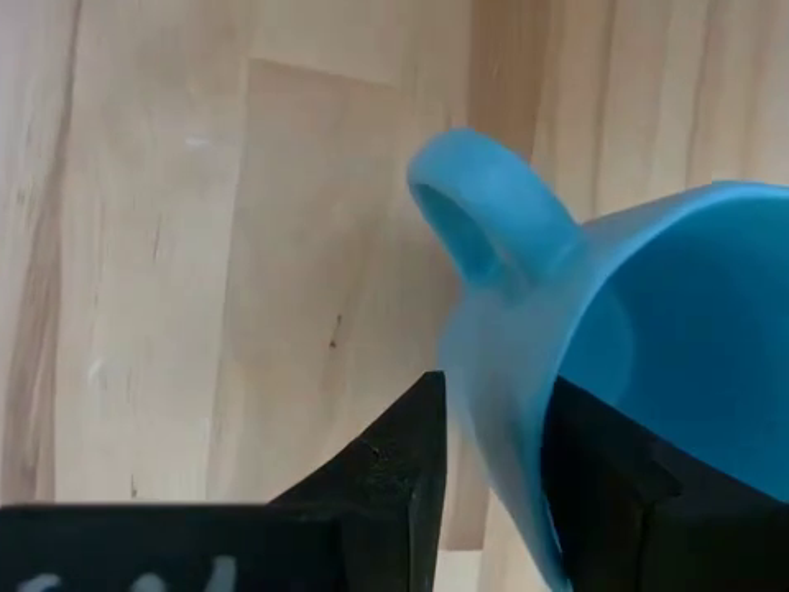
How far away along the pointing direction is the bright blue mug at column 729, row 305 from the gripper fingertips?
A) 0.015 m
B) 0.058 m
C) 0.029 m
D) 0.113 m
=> C
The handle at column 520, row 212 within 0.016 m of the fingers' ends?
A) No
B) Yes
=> A
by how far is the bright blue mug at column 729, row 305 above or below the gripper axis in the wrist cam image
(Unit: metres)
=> up 0.007 m
